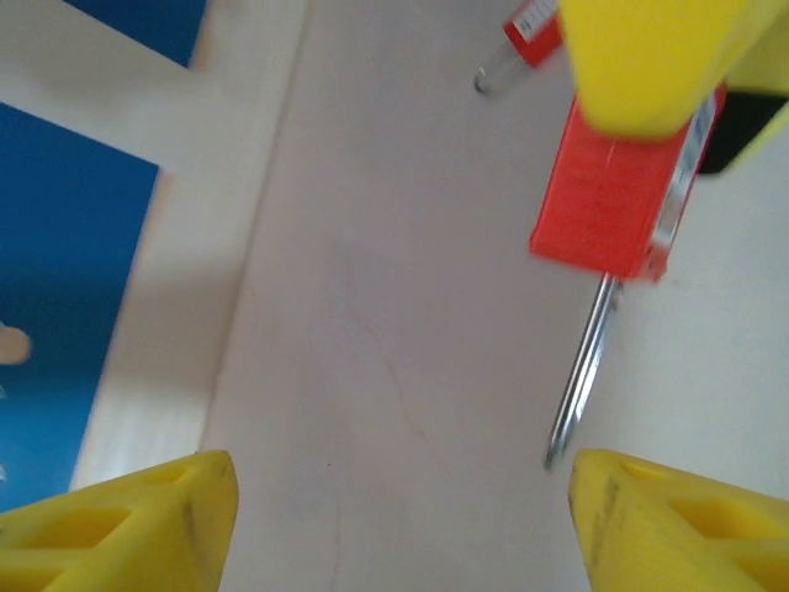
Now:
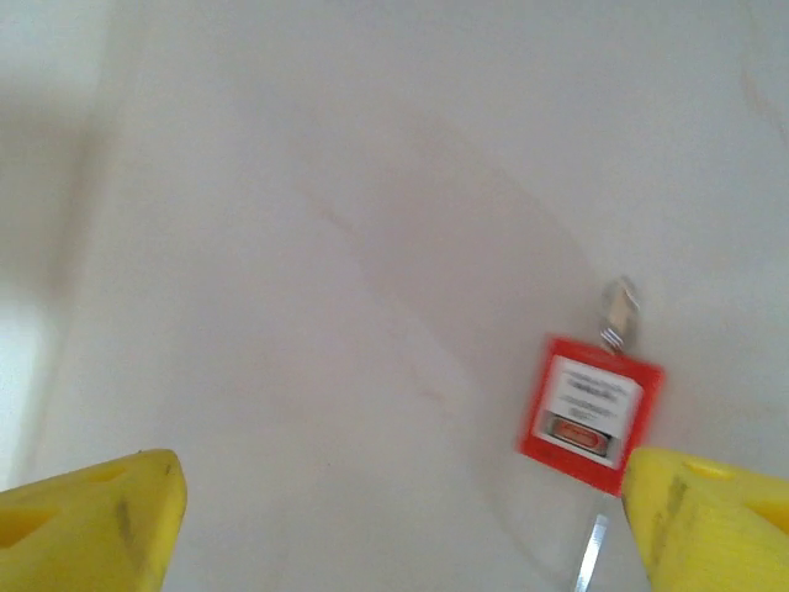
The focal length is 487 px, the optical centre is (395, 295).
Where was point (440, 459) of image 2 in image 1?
[425, 473]
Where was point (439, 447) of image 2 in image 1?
[424, 465]
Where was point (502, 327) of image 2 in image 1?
[453, 383]
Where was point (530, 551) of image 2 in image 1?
[474, 525]
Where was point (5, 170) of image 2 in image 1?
[186, 320]
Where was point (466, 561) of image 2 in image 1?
[441, 539]
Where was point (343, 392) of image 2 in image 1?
[373, 439]
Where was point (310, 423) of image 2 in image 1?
[355, 463]
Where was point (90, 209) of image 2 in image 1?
[232, 340]
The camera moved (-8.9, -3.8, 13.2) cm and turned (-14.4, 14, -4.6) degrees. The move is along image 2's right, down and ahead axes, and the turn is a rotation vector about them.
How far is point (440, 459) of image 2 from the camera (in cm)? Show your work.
Match in image 1: (425, 473)
Lens distortion: small
Without the rotation = (425, 473) rotated by (14.4, -14, 4.6) degrees = (297, 342)
Shift in x = 297 - 440 = -143 px
Pixels from centre = 297 - 395 = -98 px
Depth = (focal length × move right - pixels from centre × move ahead) / shift = (487 × (-8.9) - (-98) × 13.2) / (-143) = (-4334.3 - (-1293.6)) / (-143) = -3040.7 / (-143) = 21.3 cm
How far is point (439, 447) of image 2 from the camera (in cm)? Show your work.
Match in image 1: (424, 465)
Lens distortion: small
Without the rotation = (424, 465) rotated by (14.4, -14, 4.6) degrees = (297, 335)
Shift in x = 297 - 439 = -142 px
Pixels from centre = 297 - 395 = -98 px
Depth = (focal length × move right - pixels from centre × move ahead) / shift = (487 × (-8.9) - (-98) × 13.2) / (-142) = (-4334.3 - (-1293.6)) / (-142) = -3040.7 / (-142) = 21.4 cm
